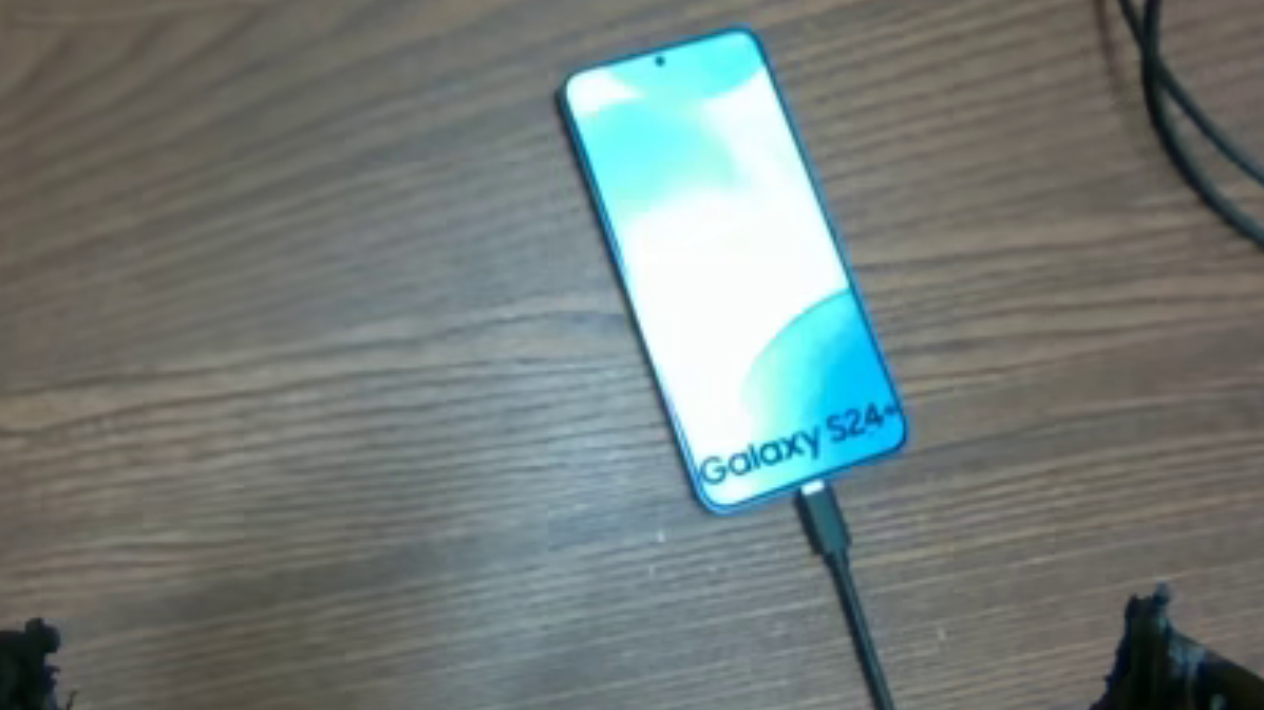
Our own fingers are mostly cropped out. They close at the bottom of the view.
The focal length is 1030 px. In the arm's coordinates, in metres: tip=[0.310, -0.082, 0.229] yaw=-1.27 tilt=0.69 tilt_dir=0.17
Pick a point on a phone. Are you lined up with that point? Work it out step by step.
Phone: pixel (733, 274)
Spot straight below the gripper: (464, 605)
Error right in the picture ≈ 0.086 m
Error up in the picture ≈ 0.108 m
Picture right, in the arm's axes = (cos(yaw), sin(yaw)) = (cos(-1.27), sin(-1.27)) = (0.296, -0.955)
Picture up, in the arm's axes = (-sin(yaw), cos(yaw)) = (0.955, 0.296)
Move = error right · picture right + error up · picture up = 0.086 · (0.296, -0.955) + 0.108 · (0.955, 0.296) = (0.129, -0.050) m
New position = tip + move = (0.310, -0.082) + (0.129, -0.050) = (0.439, -0.132) m
Length of the move = √(0.129² + (-0.050)²) = 0.138 m
Lined up (within 0.02 m)? 0.138 ≥ 0.02, so no
